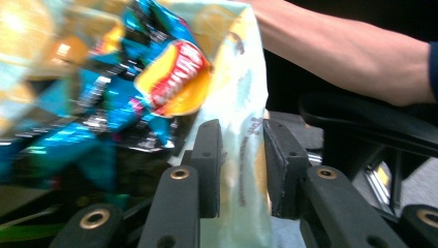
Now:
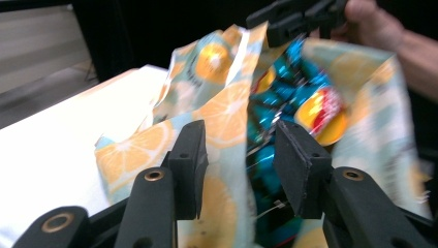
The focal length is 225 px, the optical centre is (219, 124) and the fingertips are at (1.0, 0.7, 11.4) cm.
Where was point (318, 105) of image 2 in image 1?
[168, 64]
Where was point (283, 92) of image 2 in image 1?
[131, 50]
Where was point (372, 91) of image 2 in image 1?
[233, 48]
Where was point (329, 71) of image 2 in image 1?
[187, 22]
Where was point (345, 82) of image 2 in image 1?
[204, 35]
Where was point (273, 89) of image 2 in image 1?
[120, 47]
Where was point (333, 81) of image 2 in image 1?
[191, 33]
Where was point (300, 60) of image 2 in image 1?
[151, 10]
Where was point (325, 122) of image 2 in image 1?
[174, 85]
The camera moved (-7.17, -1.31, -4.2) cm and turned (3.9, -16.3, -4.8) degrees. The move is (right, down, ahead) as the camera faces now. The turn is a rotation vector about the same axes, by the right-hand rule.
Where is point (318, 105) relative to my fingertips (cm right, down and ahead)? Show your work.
Same point in image 1: (168, 64)
Lens distortion: small
Corrected for the turn = (168, 64) rotated by (-3.9, 16.3, 4.8) degrees = (237, 80)
Disparity in x = 237 - 318 = -81 px
Pixels from centre = 237 - 219 = 18 px
Depth = (focal length * move right - pixels from centre * move ahead) / disparity = (225 * (-7.17) - 18 * (-4.2)) / (-81) = (-1613.25 - (-75.6)) / (-81) = -1537.65 / (-81) = 19.0 cm
Right of the camera = (x - centre x) * depth / focal length = (318 - 219) * 19.0 / 225 = 8.4 cm
Down from the camera = (y - centre y) * depth / focal length = (105 - 124) * 19.0 / 225 = -1.6 cm
From the fingertips = (right, down, depth) - fingertips = (8.4, -1.6, 19.0) - (1.0, 0.7, 11.4) = (7.4, -2.3, 7.6) cm
Between the fingers? no
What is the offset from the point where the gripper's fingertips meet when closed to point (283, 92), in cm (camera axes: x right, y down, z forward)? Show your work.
Same point in image 1: (131, 50)
Lens distortion: small
Corrected for the turn = (131, 50) rotated by (-3.9, 16.3, 4.8) degrees = (205, 67)
Disparity in x = 205 - 283 = -78 px
Pixels from centre = 205 - 219 = -14 px
Depth = (focal length * move right - pixels from centre * move ahead) / disparity = (225 * (-7.17) - (-14) * (-4.2)) / (-78) = (-1613.25 - 58.8) / (-78) = -1672.05 / (-78) = 21.4 cm
Right of the camera = (x - centre x) * depth / focal length = (283 - 219) * 21.4 / 225 = 6.1 cm
Down from the camera = (y - centre y) * depth / focal length = (92 - 124) * 21.4 / 225 = -3.0 cm
From the fingertips = (right, down, depth) - fingertips = (6.1, -3.0, 21.4) - (1.0, 0.7, 11.4) = (5.1, -3.7, 10.0) cm
Between the fingers? no
